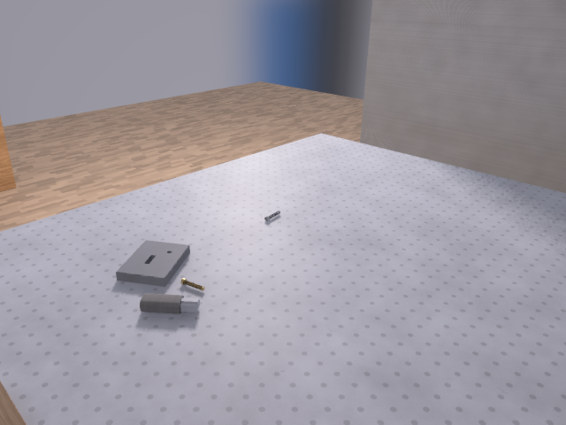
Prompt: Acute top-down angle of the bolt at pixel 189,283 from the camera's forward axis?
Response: 61 deg

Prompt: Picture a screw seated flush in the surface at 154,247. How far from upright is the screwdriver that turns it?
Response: 0 deg

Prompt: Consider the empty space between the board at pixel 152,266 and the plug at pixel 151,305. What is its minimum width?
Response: 2.6 centimeters

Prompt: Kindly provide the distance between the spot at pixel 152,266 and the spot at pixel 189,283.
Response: 4.5 centimeters

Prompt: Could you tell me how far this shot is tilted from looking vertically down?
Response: 65 deg

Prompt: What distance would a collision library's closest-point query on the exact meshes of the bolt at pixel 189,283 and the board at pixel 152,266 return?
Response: 1.3 centimeters

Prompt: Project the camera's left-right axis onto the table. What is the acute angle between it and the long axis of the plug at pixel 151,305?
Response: 3 deg

